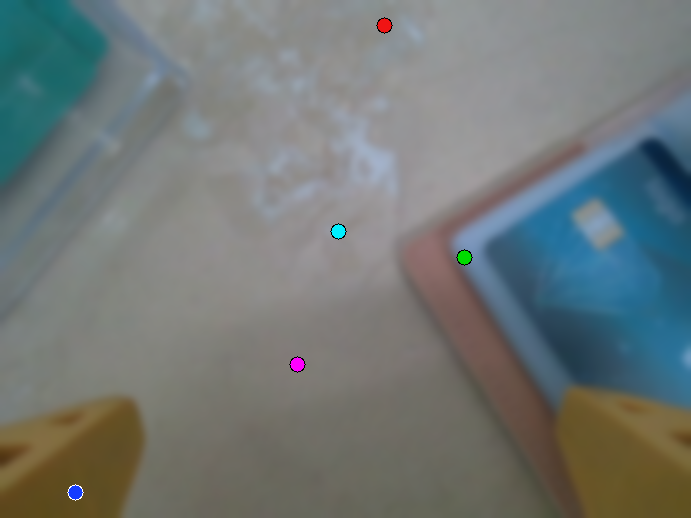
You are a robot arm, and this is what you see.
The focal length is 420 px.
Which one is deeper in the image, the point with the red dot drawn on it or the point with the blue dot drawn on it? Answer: point with the red dot drawn on it
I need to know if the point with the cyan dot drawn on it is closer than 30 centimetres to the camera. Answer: Yes.
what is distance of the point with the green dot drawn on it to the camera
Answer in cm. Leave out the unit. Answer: 10.6
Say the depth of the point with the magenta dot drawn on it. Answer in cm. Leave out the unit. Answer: 11.2
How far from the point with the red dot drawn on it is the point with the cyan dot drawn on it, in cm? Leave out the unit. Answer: 6.5
